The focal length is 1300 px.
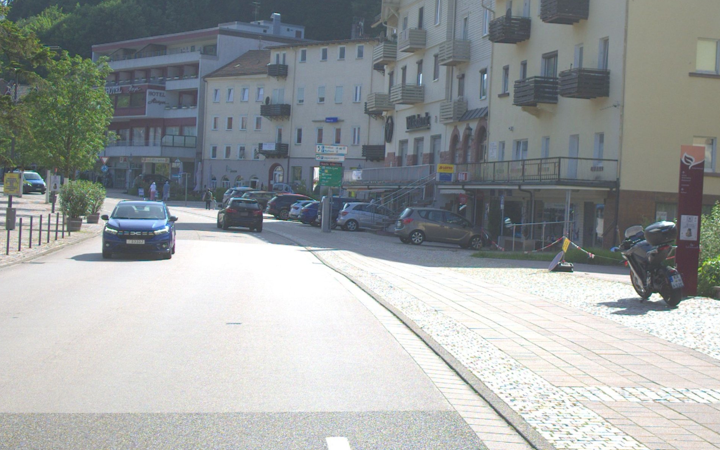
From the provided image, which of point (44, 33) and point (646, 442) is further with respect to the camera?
point (44, 33)

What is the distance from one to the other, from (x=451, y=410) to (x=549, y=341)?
18.6 ft

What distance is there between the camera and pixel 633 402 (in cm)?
1048

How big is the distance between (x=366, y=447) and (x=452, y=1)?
6858 centimetres

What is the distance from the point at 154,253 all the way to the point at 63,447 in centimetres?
2782

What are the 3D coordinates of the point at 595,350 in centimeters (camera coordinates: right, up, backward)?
(256, -136, -1414)

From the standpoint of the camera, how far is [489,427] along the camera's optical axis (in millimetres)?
9138

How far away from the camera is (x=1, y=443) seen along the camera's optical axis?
8.29 meters

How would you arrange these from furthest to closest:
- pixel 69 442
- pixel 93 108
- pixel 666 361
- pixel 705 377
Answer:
pixel 93 108 > pixel 666 361 > pixel 705 377 > pixel 69 442

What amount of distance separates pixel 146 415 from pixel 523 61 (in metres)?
54.4

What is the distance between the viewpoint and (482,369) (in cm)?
1229

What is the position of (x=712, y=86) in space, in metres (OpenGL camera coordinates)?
(13.37, 5.21, -49.17)

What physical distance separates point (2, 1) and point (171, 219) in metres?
12.7

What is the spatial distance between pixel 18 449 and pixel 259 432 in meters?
1.59

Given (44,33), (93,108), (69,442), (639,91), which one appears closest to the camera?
(69,442)

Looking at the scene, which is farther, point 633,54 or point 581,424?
point 633,54

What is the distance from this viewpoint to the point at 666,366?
1302 centimetres

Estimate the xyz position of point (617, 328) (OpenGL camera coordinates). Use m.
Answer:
(3.30, -1.33, -16.71)

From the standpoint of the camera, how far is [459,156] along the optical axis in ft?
238

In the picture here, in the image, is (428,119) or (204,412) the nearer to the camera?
(204,412)

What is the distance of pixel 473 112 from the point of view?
70.2 metres

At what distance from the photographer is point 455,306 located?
20.3 m

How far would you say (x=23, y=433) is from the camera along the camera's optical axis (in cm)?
860
